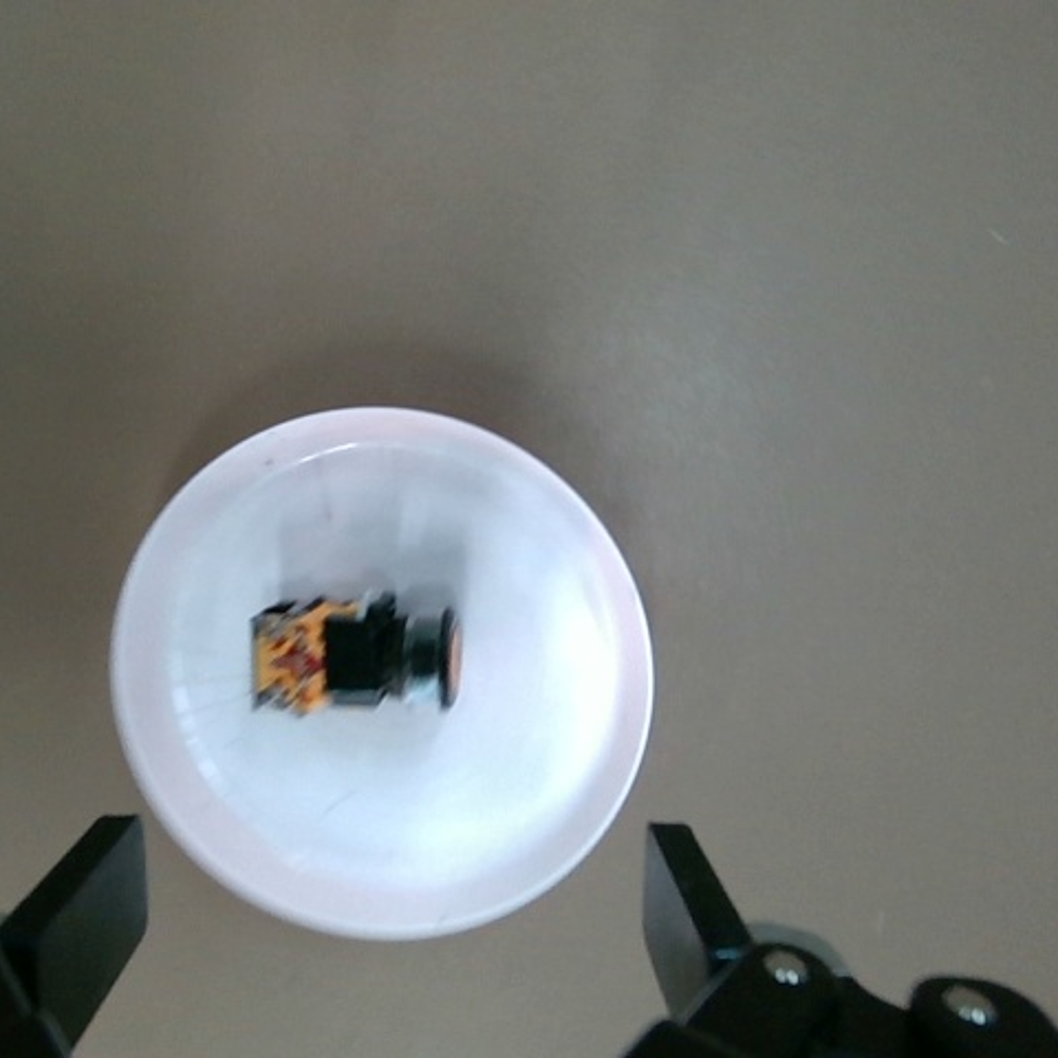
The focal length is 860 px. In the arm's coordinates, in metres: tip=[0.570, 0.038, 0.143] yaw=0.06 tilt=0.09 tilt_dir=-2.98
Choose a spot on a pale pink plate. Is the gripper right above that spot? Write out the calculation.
Pale pink plate: at (521, 781)
Spot straight below the gripper: (454, 667)
Gap right in the picture ≈ 0.022 m
Gap up in the picture ≈ -0.046 m
Picture right, in the arm's axes = (cos(yaw), sin(yaw)) = (cos(0.06), sin(0.06)) = (0.998, 0.060)
Picture up, in the arm's axes = (-sin(yaw), cos(yaw)) = (-0.060, 0.998)
Move = gap right × picture right + gap up × picture up = 0.022 × (0.998, 0.060) + (-0.046) × (-0.060, 0.998) = (0.025, -0.045) m
Target = tip + move = (0.570, 0.038) + (0.025, -0.045) = (0.595, -0.007) m
Distance to move = √(0.025² + (-0.045)²) = 0.051 m
Lined up (within 0.02 m)? 0.051 ≥ 0.02, so no
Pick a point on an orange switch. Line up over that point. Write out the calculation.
Orange switch: at (355, 655)
Spot straight below the gripper: (454, 667)
Gap right in the picture ≈ -0.032 m
Gap up in the picture ≈ 0.006 m
Picture right, in the arm's axes = (cos(yaw), sin(yaw)) = (cos(0.06), sin(0.06)) = (0.998, 0.060)
Picture up, in the arm's axes = (-sin(yaw), cos(yaw)) = (-0.060, 0.998)
Move = gap right × picture right + gap up × picture up = -0.032 × (0.998, 0.060) + 0.006 × (-0.060, 0.998) = (-0.032, 0.004) m
Target = tip + move = (0.570, 0.038) + (-0.032, 0.004) = (0.538, 0.042) m
Distance to move = √((-0.032)² + 0.004²) = 0.032 m
Lined up to begin with (within 0.02 m)? 0.032 ≥ 0.02, so no
